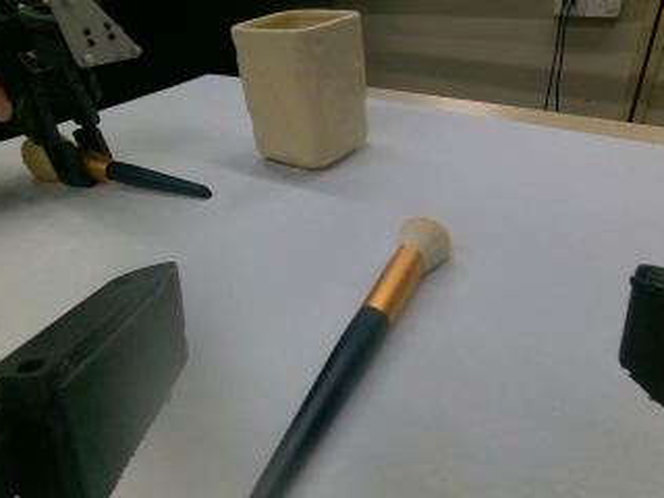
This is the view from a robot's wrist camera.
Prompt: Determine whether the surface at x=285, y=364 or the surface at x=206, y=140 is closer to the camera. Tell me briefly.
Response: The surface at x=285, y=364 is the nearer one.

Prompt: Where in the image do you see the loose brush, and how far from the camera (in m)? Write "null" for anything that's not in the picture.
Response: x=368, y=312, 0.21 m

Prompt: What's the spatial distance between the surface at x=366, y=303 and the cream cup located at x=303, y=86, in m? Round it. Tell me briefly. Write "null" for anything that's not in the picture.
Response: Estimated: 0.19 m.

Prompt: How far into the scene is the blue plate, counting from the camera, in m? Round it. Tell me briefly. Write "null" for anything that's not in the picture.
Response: null

